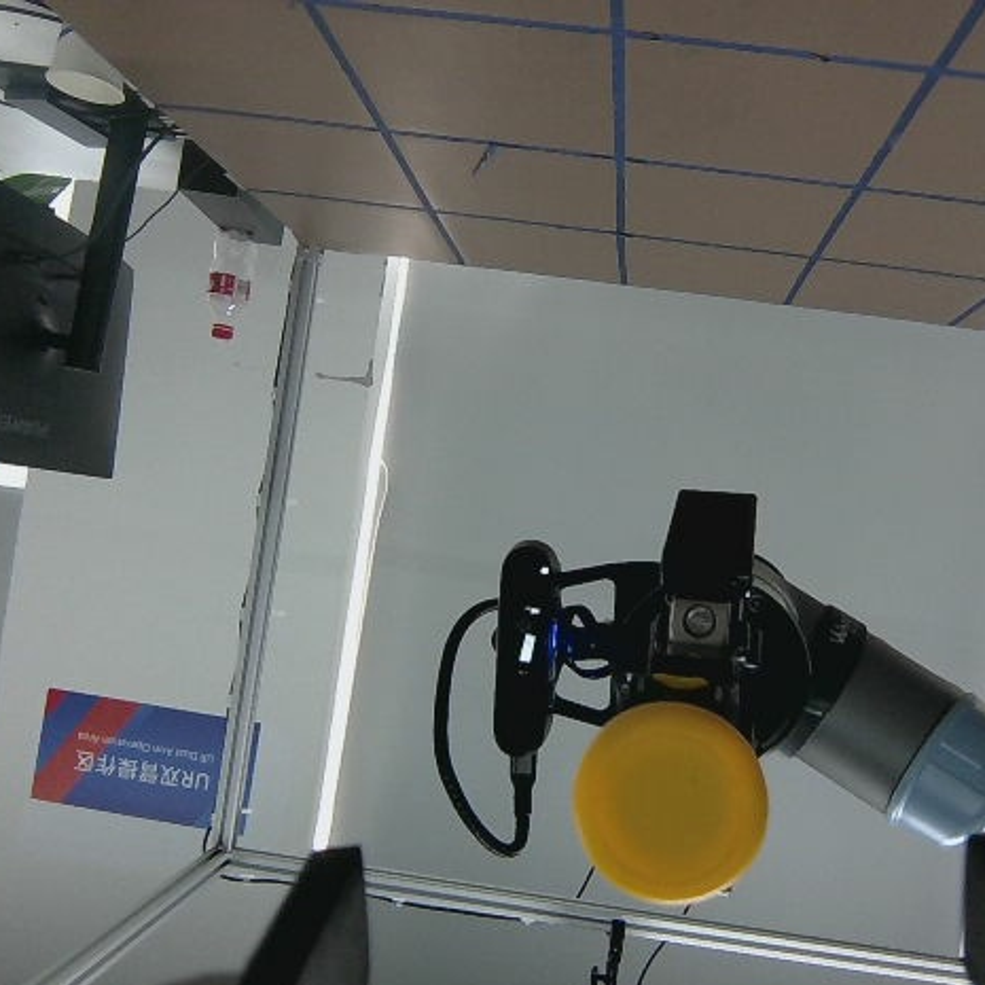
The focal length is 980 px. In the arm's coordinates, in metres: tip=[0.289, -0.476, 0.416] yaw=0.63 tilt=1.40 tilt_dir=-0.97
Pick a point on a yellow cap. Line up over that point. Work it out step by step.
Yellow cap: at (670, 789)
Where the gripper would land: above the image
Offset right in the image ≈ 0.004 m
Offset up in the image ≈ -0.044 m
Image right, in the arm's axes = (cos(yaw), sin(yaw)) = (cos(0.63), sin(0.63)) = (0.808, 0.589)
Image up, in the arm's axes = (-sin(yaw), cos(yaw)) = (-0.589, 0.808)
Move = offset right × image right + offset up × image up = 0.004 × (0.808, 0.589) + (-0.044) × (-0.589, 0.808) = (0.029, -0.033) m
Goal = tip + move = (0.289, -0.476) + (0.029, -0.033) = (0.318, -0.509) m
Distance to move = √(0.029² + (-0.033)²) = 0.044 m
Lined up already (within 0.02 m)? 0.044 ≥ 0.02, so no
